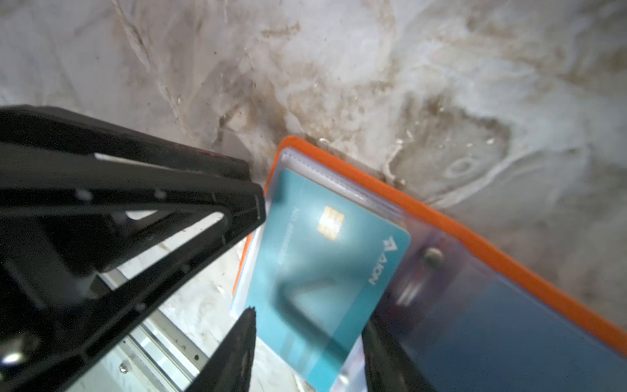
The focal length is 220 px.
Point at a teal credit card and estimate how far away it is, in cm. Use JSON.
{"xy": [322, 271], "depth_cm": 8.8}
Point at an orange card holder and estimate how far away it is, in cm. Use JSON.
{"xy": [448, 226], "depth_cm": 7.6}
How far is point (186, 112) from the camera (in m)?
0.122
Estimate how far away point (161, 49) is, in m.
0.121
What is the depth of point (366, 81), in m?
0.081
